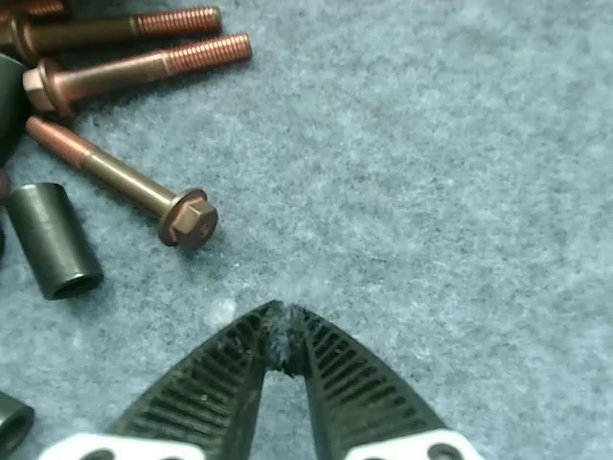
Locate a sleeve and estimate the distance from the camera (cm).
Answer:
(56, 241), 13.3 cm

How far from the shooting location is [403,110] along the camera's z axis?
146mm

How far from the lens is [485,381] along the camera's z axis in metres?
0.13

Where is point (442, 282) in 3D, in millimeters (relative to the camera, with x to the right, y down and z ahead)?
(40, 16, 137)

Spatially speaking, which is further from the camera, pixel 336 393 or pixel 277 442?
pixel 277 442

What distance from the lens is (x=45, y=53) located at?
149 mm

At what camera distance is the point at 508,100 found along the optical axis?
0.14m

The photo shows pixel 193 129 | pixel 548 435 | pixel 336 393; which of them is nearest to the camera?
pixel 336 393

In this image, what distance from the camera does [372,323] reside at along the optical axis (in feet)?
0.45

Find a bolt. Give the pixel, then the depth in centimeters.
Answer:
[125,183], 13.8 centimeters

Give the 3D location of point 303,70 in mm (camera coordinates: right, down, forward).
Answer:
(-5, -56, 151)

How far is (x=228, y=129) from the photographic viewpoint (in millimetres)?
149

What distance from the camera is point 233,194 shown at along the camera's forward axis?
145 mm

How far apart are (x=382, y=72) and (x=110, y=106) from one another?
0.10m

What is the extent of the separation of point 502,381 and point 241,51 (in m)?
0.14

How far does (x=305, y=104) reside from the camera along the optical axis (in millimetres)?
148

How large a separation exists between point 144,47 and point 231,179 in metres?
0.06

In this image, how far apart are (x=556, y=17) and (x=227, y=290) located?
14.5cm

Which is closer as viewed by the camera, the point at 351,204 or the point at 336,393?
the point at 336,393
